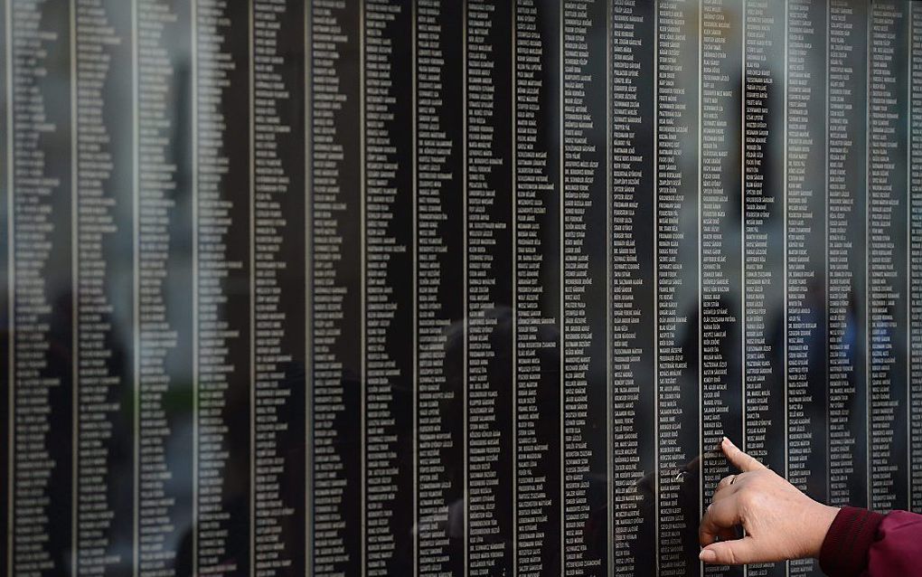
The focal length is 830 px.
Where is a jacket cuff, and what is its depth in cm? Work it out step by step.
Position in the image: (849, 542)
Edge pixels: (831, 576), (866, 508)
Span in pixels = sqrt((866 - 831)^2 + (576 - 508)^2) = 76 px
Physical span: about 7.5 cm
Distance = focal length * physical span / span in pixels = 830 * 7.5 / 76 = 81.9 cm
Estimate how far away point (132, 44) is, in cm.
80.2
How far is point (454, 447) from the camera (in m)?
0.870
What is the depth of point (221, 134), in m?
0.820
